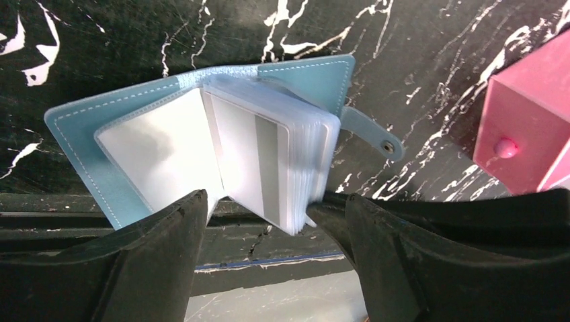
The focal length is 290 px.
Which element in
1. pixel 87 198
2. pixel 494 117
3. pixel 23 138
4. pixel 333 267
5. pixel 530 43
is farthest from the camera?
pixel 333 267

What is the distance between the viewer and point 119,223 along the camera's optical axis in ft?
0.574

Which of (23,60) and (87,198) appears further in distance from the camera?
(87,198)

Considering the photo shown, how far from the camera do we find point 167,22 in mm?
130

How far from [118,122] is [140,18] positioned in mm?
46

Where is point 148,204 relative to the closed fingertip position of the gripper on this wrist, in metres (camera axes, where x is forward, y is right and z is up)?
(0.003, -0.066, -0.004)

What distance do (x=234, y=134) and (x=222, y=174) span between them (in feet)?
0.130

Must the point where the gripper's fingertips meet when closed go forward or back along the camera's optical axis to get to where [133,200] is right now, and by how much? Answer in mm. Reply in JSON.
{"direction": "forward", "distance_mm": 21}

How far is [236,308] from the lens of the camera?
0.399 metres

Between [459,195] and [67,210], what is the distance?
0.484m

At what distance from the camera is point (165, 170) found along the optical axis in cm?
15.4

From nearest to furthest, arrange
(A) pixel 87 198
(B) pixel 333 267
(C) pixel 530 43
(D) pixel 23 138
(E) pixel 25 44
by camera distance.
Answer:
(E) pixel 25 44
(D) pixel 23 138
(A) pixel 87 198
(C) pixel 530 43
(B) pixel 333 267

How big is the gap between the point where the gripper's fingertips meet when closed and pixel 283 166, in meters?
0.017

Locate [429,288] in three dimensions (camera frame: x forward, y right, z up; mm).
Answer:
(71, 37, -31)

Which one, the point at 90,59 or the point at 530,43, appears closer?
the point at 90,59

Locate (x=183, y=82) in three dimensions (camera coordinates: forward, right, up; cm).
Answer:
(14.5, -4.8, 4.1)

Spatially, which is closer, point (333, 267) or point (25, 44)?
point (25, 44)

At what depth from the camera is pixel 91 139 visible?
135mm

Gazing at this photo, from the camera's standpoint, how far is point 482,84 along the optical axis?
25.9 centimetres

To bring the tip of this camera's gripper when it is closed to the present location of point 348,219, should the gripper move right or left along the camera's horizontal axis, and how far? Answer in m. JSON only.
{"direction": "right", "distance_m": 0.038}

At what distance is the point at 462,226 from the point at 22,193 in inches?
9.15

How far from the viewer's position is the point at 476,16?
0.656 feet

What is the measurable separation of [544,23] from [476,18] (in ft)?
0.278

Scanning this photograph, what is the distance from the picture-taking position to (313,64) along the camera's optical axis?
16.5cm

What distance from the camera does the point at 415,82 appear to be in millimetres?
223

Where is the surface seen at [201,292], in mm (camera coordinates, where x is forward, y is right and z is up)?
(323, -88, -144)

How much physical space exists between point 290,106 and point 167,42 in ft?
0.214
